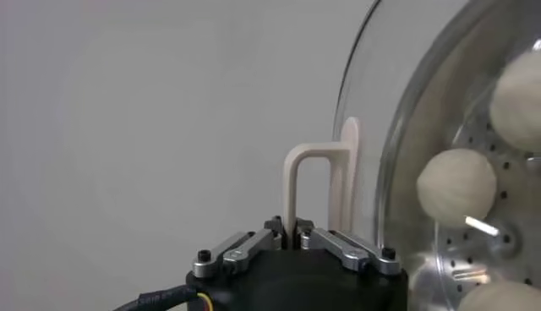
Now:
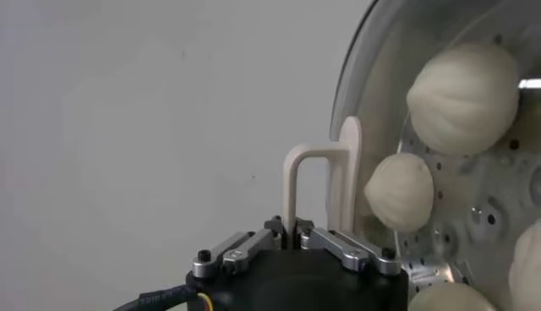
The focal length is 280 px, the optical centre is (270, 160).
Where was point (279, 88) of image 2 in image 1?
[324, 74]
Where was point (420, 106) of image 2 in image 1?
[515, 99]
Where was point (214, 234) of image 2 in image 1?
[236, 212]
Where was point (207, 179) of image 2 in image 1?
[238, 156]
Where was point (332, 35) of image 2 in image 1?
[387, 26]
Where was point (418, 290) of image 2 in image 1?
[460, 289]
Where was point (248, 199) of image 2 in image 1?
[275, 181]
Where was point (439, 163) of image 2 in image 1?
[507, 162]
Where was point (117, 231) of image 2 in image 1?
[142, 196]
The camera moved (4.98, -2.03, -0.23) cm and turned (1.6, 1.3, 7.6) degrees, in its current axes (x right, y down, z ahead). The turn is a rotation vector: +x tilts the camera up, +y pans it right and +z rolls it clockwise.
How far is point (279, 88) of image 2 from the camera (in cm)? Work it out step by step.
Same point in image 1: (324, 74)
Lens distortion: small
Without the rotation = (324, 74) rotated by (-1.6, -1.3, -7.6) degrees = (306, 77)
Shift in x = 306 - 279 = 27 px
Pixels from centre = 306 - 270 = 36 px
Depth = (focal length × move right - pixels from centre × move ahead) / shift = (280 × 4.98 - 36 × (-0.23)) / 27 = (1394.4 - (-8.28)) / 27 = 1402.68 / 27 = 52.0 cm
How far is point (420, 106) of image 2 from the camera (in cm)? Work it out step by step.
Same point in image 1: (515, 99)
Lens distortion: small
Without the rotation = (515, 99) rotated by (-1.6, -1.3, -7.6) degrees = (493, 78)
Shift in x = 493 - 420 = 73 px
Pixels from centre = 493 - 270 = 223 px
Depth = (focal length × move right - pixels from centre × move ahead) / shift = (280 × 4.98 - 223 × (-0.23)) / 73 = (1394.4 - (-51.29)) / 73 = 1445.69 / 73 = 19.8 cm
